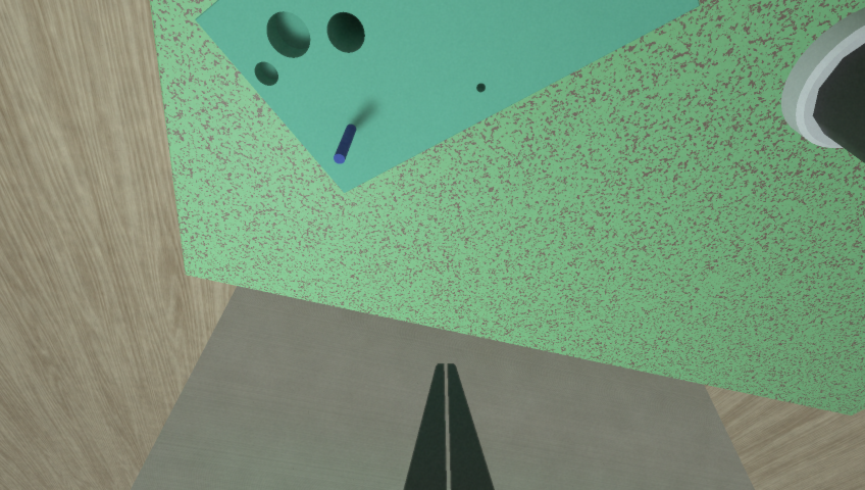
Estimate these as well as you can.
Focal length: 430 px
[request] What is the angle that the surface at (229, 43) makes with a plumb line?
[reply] 90 deg
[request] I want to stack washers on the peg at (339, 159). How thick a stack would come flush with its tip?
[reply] 0.04 meters
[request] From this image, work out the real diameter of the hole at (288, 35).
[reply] 0.02 meters
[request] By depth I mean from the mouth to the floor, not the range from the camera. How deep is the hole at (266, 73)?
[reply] 0.01 meters
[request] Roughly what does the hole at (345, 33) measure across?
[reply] 0.02 meters
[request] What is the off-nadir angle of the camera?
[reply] 41 deg
